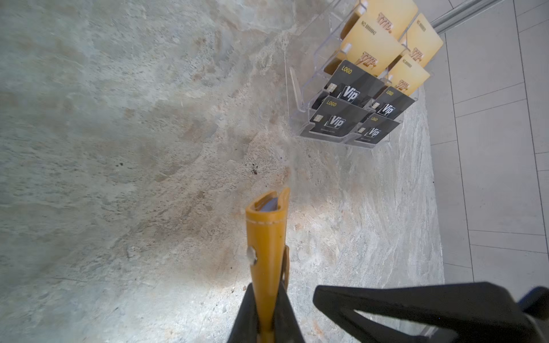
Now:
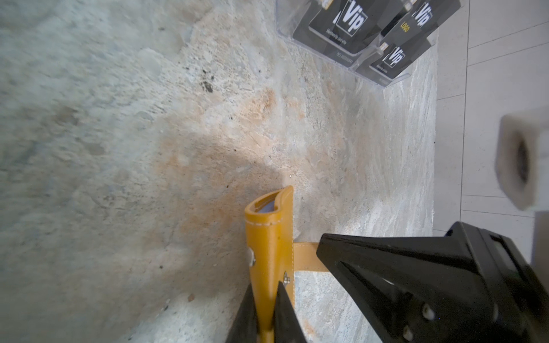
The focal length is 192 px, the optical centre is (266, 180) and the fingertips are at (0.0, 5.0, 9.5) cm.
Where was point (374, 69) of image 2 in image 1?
[359, 141]
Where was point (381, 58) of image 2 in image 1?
[363, 135]
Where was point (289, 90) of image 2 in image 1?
[298, 164]
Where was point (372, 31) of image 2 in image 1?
[350, 125]
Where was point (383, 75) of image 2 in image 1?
[366, 143]
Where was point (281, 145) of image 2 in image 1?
[294, 198]
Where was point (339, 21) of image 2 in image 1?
[328, 124]
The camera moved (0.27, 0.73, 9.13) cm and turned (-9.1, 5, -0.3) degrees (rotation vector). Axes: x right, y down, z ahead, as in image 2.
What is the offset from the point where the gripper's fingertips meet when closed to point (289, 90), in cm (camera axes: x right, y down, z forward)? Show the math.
In image 1: (298, 164)
Lens distortion: small, but non-square pixels can throw off triangulation
Depth by eye ≈ 13.9 cm
Right of the camera ≈ 1.6 cm
Down from the camera ≈ -6.1 cm
From the fingertips = (right, down, depth) − fingertips = (1.6, -6.1, 13.9) − (0.0, 5.0, 9.5) = (1.6, -11.1, 4.4) cm
Between the fingers? no
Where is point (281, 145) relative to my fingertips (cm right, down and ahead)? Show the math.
In image 1: (294, 198)
Lens distortion: small, but non-square pixels can throw off triangulation
Depth by eye ≈ 13.6 cm
Right of the camera ≈ 1.1 cm
Down from the camera ≈ -2.3 cm
From the fingertips = (right, down, depth) − fingertips = (1.1, -2.3, 13.6) − (0.0, 5.0, 9.5) = (1.1, -7.3, 4.1) cm
Between the fingers? no
